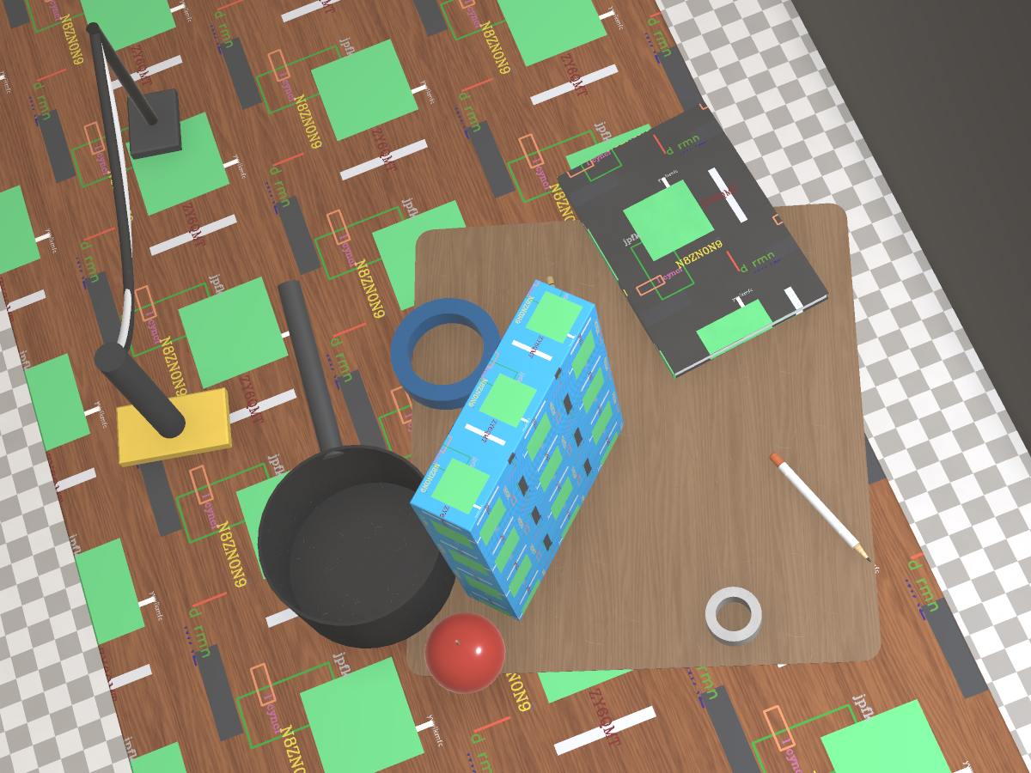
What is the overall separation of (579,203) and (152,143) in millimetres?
464

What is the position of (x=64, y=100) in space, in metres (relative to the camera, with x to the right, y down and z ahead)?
(-0.490, -0.311, 1.932)

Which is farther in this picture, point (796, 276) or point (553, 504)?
point (796, 276)

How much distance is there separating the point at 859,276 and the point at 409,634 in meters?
1.017

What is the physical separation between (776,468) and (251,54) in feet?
2.405

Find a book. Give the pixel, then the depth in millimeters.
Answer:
[692,240], 1747 millimeters

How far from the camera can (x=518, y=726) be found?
63.21 inches

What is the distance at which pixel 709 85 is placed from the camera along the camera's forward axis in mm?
2543

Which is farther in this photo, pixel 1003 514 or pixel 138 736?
pixel 1003 514

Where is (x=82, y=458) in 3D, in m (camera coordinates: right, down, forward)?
(-0.432, 0.071, 1.768)

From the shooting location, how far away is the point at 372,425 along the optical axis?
1.736 meters

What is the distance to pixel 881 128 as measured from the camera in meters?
2.366

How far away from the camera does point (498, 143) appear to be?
1.835 metres

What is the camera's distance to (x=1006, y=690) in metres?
2.169

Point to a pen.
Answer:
[818, 504]

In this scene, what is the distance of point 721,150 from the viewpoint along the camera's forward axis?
1.779 meters

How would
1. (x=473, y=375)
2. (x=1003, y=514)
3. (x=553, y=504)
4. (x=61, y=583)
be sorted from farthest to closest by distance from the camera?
1. (x=61, y=583)
2. (x=1003, y=514)
3. (x=473, y=375)
4. (x=553, y=504)

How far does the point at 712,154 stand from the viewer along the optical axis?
177.9 centimetres

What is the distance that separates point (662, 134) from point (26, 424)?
3.719 ft
